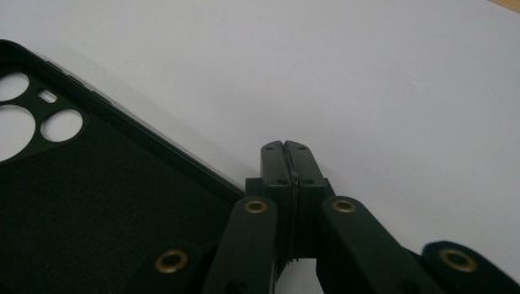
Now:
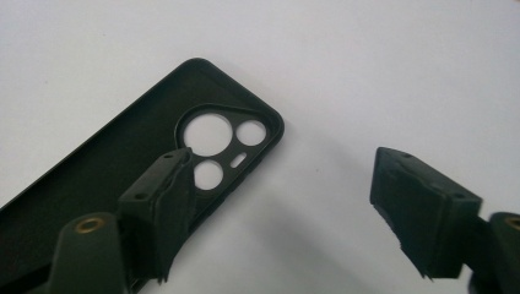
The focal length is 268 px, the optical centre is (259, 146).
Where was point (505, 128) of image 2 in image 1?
[419, 115]
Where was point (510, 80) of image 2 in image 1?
[425, 64]
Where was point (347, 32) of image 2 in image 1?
[251, 12]
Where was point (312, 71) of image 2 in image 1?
[202, 53]
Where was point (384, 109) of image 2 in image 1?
[283, 95]
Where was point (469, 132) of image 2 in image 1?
[379, 121]
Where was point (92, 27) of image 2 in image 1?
out of view
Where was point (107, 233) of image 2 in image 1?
on the gripper
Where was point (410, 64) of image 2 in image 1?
[318, 46]
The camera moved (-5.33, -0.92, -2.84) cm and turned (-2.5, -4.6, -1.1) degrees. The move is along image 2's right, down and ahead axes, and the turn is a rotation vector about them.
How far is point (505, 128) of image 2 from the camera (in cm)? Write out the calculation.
Same point in image 1: (419, 115)
Lens distortion: small
Without the rotation = (419, 115) rotated by (2.5, 4.6, 1.1) degrees = (452, 105)
Shift in x = 452 - 505 = -53 px
Pixels from centre = 452 - 259 = 193 px
Depth = (focal length * move right - pixels from centre * move ahead) / shift = (268 * (-5.33) - 193 * (-2.84)) / (-53) = (-1428.44 - (-548.12)) / (-53) = -880.32 / (-53) = 16.6 cm
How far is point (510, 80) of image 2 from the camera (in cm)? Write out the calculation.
Same point in image 1: (425, 64)
Lens distortion: small
Without the rotation = (425, 64) rotated by (2.5, 4.6, 1.1) degrees = (461, 50)
Shift in x = 461 - 510 = -49 px
Pixels from centre = 461 - 259 = 202 px
Depth = (focal length * move right - pixels from centre * move ahead) / shift = (268 * (-5.33) - 202 * (-2.84)) / (-49) = (-1428.44 - (-573.68)) / (-49) = -854.76 / (-49) = 17.4 cm
